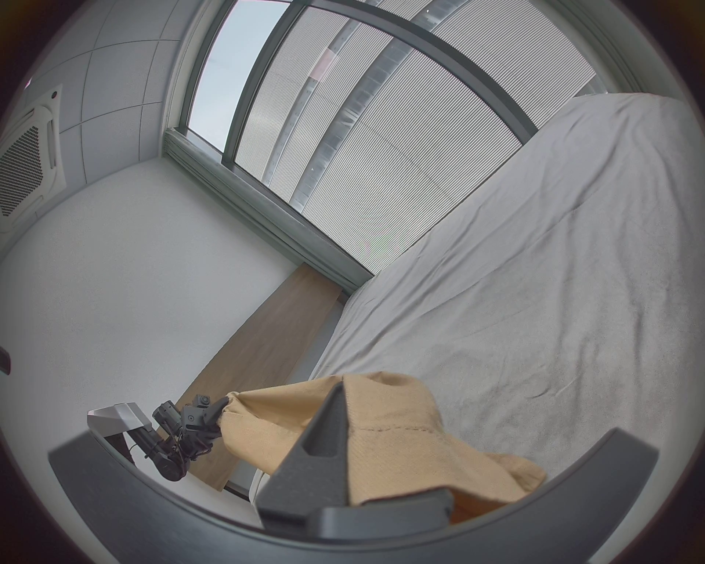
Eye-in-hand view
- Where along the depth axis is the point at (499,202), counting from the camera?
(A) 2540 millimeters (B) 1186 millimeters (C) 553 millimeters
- C
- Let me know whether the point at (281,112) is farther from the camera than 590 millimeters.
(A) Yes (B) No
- A
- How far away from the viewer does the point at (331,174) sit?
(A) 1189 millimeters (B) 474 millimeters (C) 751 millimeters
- A
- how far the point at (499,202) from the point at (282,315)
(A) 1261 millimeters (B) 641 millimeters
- A
